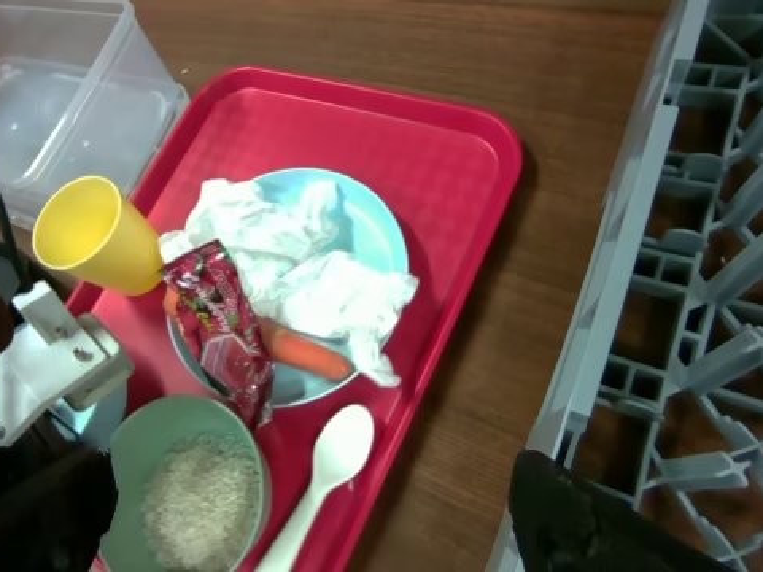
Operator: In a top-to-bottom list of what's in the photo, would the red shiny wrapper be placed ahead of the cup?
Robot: no
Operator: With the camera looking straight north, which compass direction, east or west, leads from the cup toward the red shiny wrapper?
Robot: east
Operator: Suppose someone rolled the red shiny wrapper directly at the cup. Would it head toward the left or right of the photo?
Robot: left
